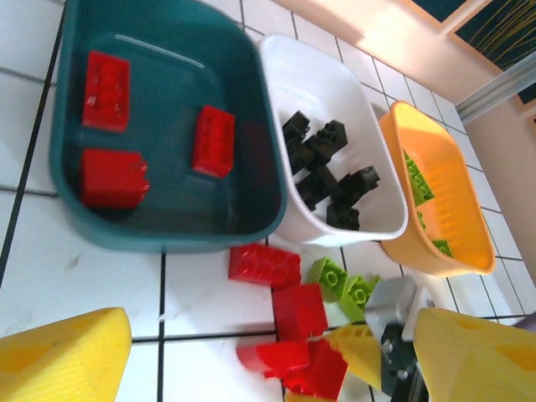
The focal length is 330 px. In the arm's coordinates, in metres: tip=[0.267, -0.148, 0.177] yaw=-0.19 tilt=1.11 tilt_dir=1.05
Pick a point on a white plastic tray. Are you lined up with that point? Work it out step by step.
White plastic tray: pixel (310, 83)
Where the gripper would land if lowered straight down: (125, 367)
Gap right in the image ≈ 0.152 m
Gap up in the image ≈ 0.344 m
Image right, in the arm's axes = (cos(yaw), sin(yaw)) = (cos(-0.19), sin(-0.19)) = (0.982, -0.189)
Image up, in the arm's axes = (-sin(yaw), cos(yaw)) = (0.189, 0.982)
Move = gap right * image right + gap up * image up = 0.152 * (0.982, -0.189) + 0.344 * (0.189, 0.982) = (0.214, 0.309) m
Target = tip + move = (0.267, -0.148) + (0.214, 0.309) = (0.481, 0.161) m
Distance to move = sqrt(0.214^2 + 0.309^2) = 0.376 m
Lined up (within 0.02 m)? 0.376 >= 0.02, so no
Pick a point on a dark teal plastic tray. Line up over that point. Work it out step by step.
Dark teal plastic tray: pixel (193, 59)
Where the gripper would land if lowered straight down: (125, 367)
Gap right in the image ≈ 0.000 m
Gap up in the image ≈ 0.298 m
Image right, in the arm's axes = (cos(yaw), sin(yaw)) = (cos(-0.19), sin(-0.19)) = (0.982, -0.189)
Image up, in the arm's axes = (-sin(yaw), cos(yaw)) = (0.189, 0.982)
Move = gap right * image right + gap up * image up = 0.000 * (0.982, -0.189) + 0.298 * (0.189, 0.982) = (0.056, 0.293) m
Target = tip + move = (0.267, -0.148) + (0.056, 0.293) = (0.323, 0.145) m
Distance to move = sqrt(0.056^2 + 0.293^2) = 0.298 m
Lined up already (within 0.02 m)? 0.298 >= 0.02, so no
